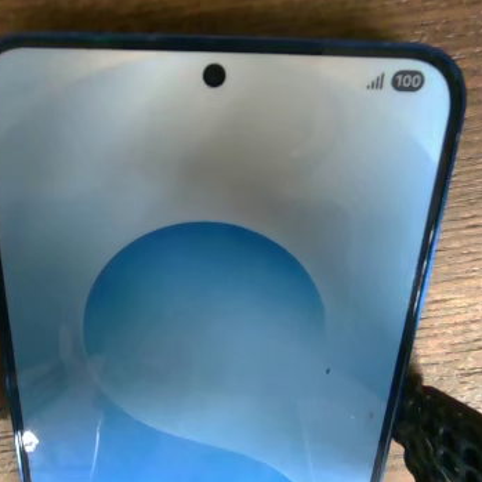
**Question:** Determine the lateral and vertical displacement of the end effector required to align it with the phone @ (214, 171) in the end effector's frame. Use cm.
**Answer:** Translate 0.3 centimetres to the right and 5.2 centimetres up.

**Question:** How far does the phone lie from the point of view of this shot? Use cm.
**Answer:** I'd say 7.1 centimetres.

